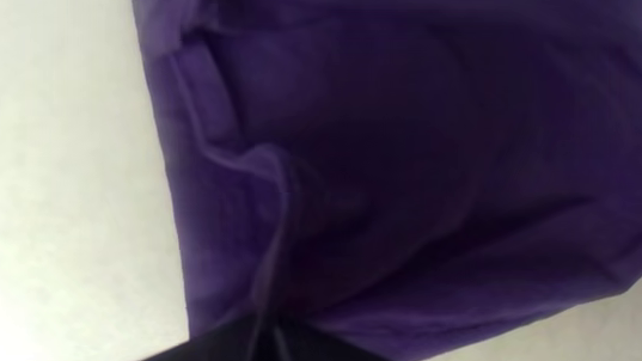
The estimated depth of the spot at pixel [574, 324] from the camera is 18.1 cm.
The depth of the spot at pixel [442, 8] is 21.4 cm.
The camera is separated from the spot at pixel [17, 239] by 13.0 cm.
